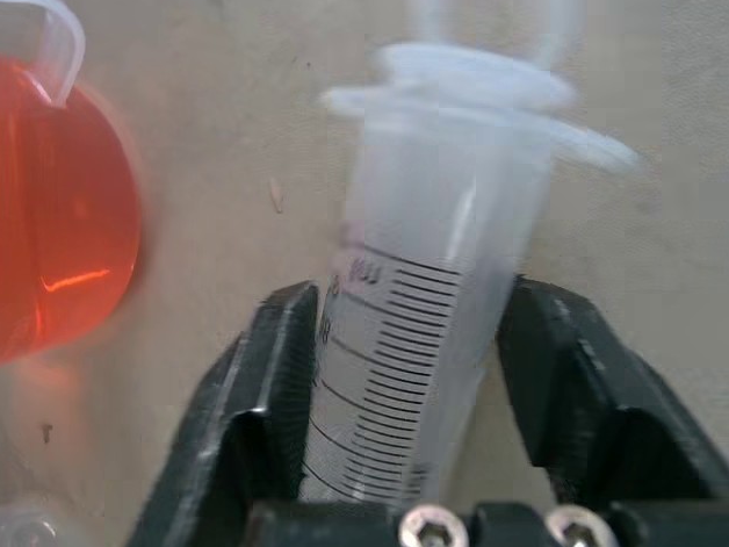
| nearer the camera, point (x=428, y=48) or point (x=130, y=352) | point (x=428, y=48) |
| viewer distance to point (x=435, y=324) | 3.3 inches |
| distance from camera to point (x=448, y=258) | 3.2 inches |
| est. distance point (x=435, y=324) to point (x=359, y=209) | 1.0 inches |
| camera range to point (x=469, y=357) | 3.5 inches |
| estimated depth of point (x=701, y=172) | 3.6 inches |
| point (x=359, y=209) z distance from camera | 3.4 inches |
